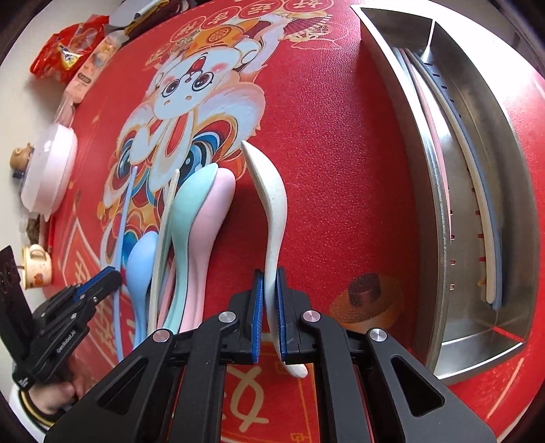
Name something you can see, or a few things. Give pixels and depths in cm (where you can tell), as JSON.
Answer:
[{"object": "mug", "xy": [35, 269]}, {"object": "white spoon", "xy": [268, 190], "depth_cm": 10.8}, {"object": "small teapot", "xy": [20, 158]}, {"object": "steel utensil tray", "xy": [425, 170], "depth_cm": 7.9}, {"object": "pink spoon", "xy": [211, 222], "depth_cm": 12.5}]

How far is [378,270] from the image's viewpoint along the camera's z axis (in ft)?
0.365

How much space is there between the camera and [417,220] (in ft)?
0.346

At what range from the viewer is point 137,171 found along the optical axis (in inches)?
7.42

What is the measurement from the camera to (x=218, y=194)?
0.402 feet

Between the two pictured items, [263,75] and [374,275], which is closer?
[374,275]

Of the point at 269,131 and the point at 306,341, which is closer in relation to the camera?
the point at 306,341

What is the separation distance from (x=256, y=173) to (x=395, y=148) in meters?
0.095

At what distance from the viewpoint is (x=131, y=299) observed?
0.507ft

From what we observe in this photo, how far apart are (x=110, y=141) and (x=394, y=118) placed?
0.345 meters

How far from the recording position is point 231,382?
0.420ft

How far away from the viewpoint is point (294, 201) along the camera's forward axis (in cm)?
13.3

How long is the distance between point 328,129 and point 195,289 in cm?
14.5

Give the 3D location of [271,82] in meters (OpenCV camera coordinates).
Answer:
(0.003, -0.125, 0.152)

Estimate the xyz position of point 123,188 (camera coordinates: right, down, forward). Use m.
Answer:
(-0.164, -0.043, 0.194)

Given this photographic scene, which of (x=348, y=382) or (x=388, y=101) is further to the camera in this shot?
(x=388, y=101)

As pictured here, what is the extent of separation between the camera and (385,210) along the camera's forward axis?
114mm

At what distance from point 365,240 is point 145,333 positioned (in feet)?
0.653
